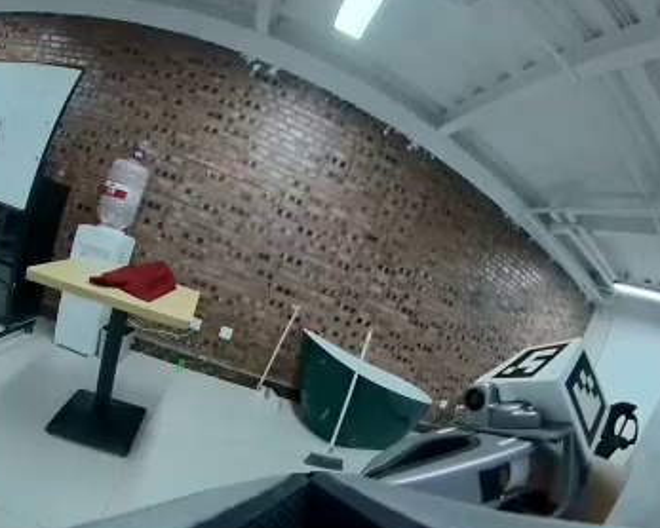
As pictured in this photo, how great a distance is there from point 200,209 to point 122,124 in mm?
905

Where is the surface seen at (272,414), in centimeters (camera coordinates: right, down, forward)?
(-41.0, 107.8, 184.7)

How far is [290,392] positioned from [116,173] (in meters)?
2.052

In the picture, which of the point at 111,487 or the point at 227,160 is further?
the point at 227,160

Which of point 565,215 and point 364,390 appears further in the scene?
point 565,215

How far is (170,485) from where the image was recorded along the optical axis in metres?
0.861

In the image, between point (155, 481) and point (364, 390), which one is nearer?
point (155, 481)

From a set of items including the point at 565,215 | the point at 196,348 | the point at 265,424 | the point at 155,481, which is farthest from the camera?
the point at 565,215

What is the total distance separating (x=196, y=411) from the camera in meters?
1.498

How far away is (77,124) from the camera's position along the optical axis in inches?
67.46

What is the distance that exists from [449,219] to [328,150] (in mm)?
1228

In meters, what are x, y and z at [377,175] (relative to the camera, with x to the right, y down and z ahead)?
(0.383, -0.723, 2.382)

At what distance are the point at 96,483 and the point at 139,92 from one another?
2487mm

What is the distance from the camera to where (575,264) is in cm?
312.5

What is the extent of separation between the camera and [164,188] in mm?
1932

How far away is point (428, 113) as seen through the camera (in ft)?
8.439

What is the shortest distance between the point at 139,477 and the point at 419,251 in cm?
251.1

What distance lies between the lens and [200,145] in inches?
78.51

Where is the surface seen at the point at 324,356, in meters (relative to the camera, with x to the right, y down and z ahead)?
(-0.034, 0.597, 1.808)

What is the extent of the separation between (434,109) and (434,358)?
7.683ft

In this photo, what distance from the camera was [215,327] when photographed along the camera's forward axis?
6.769 feet

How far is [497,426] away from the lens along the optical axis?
0.166 m

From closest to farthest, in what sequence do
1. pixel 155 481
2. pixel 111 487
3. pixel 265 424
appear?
pixel 111 487, pixel 155 481, pixel 265 424
